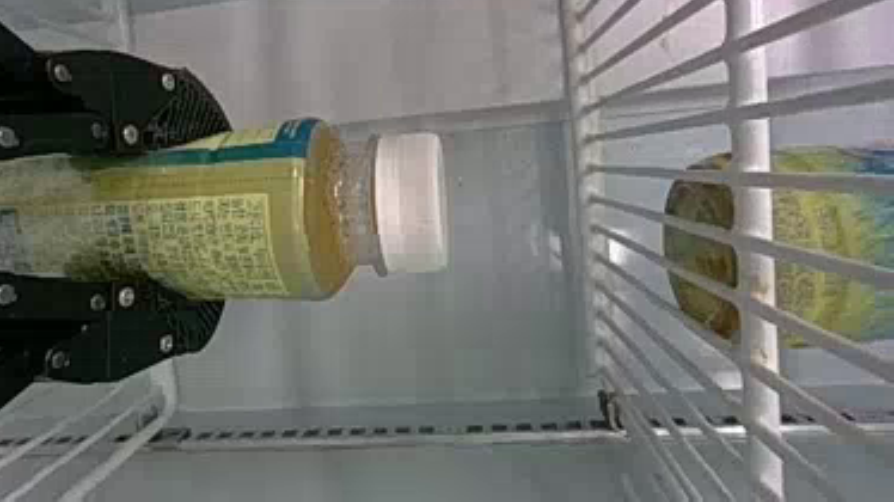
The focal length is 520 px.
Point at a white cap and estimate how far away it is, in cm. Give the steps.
Pixel: (409, 154)
Opposite edges: (408, 134), (414, 270)
Apparent size = √((414 - 408)² + (270 - 134)²) = 136 px
True size ≈ 3.8 cm
Distance from the camera = focal length × true size / apparent size = 520 × 3.8 / 136 = 14.5 cm
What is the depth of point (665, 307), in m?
0.193
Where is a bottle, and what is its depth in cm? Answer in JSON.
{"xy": [247, 213], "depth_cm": 13.4}
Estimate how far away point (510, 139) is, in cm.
32.5
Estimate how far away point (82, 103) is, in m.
0.122
